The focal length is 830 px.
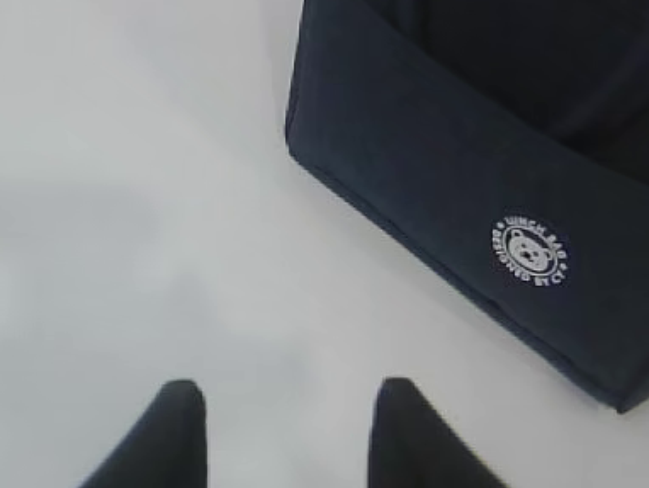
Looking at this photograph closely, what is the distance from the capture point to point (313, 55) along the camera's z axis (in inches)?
14.11

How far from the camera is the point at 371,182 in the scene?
1.257 ft

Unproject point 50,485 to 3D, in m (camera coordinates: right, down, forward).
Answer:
(-0.105, 0.092, 0.318)

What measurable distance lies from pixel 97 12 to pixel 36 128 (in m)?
0.094

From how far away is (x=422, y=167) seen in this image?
35.0cm

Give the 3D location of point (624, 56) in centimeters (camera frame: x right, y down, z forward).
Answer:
(9.1, -5.7, 26.2)

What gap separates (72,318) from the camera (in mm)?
360

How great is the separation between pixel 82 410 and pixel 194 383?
0.151ft

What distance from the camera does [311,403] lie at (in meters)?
0.345

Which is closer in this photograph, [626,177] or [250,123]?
[626,177]

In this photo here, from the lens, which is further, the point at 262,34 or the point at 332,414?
the point at 262,34

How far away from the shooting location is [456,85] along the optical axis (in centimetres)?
31.0

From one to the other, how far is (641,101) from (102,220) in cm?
24.1

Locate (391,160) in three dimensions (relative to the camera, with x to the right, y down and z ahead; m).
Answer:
(0.029, -0.036, 0.361)

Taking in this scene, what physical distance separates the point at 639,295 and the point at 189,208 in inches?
7.93

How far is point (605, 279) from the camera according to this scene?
1.044 feet

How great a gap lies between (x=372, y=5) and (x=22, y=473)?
0.224 metres

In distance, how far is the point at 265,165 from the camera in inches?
16.44

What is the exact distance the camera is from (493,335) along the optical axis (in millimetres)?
372

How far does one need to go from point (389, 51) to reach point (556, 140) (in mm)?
73

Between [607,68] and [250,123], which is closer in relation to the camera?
[607,68]
